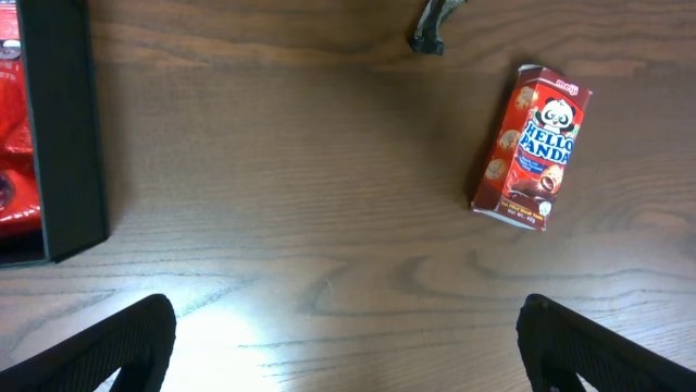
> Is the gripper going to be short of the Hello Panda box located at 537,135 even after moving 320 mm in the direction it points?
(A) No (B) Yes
(A) No
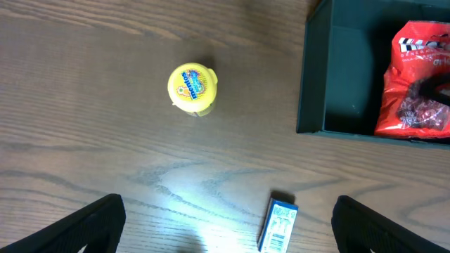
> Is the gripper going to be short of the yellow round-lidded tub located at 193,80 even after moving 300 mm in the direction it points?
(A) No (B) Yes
(A) No
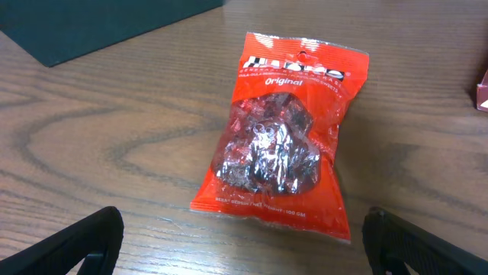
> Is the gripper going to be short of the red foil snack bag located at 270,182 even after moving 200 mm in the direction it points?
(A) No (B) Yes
(A) No
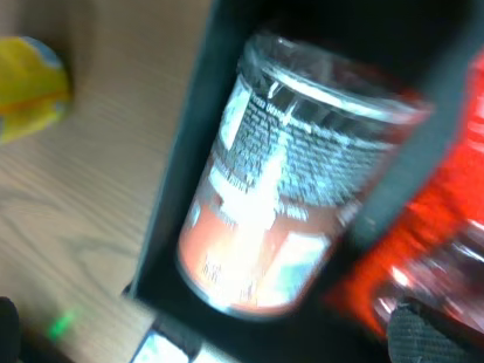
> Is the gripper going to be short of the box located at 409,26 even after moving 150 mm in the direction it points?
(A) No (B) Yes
(A) No
